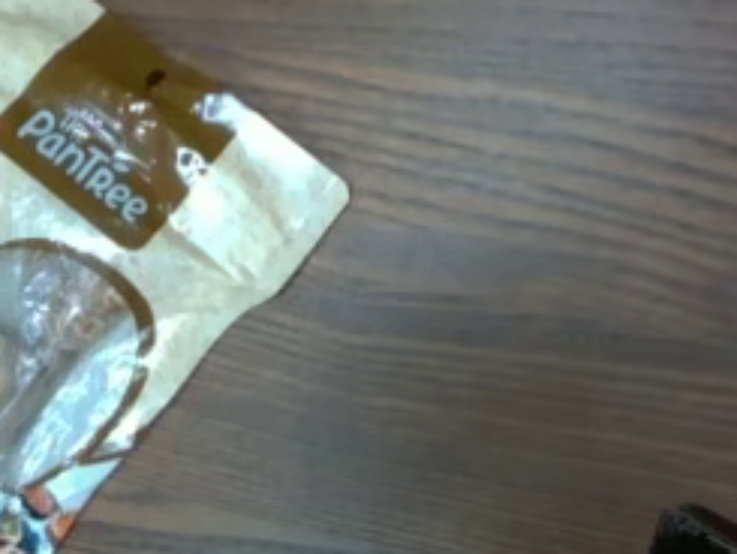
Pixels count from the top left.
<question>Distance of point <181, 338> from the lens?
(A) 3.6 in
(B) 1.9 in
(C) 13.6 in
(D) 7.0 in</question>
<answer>C</answer>
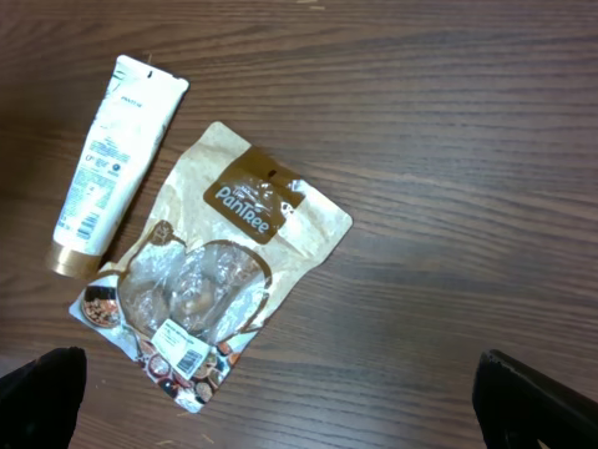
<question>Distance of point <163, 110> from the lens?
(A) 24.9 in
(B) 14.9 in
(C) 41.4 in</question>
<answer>B</answer>
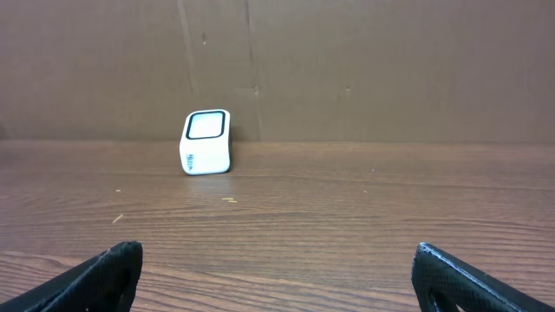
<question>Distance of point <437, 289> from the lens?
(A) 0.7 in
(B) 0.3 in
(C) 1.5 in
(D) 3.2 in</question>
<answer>D</answer>
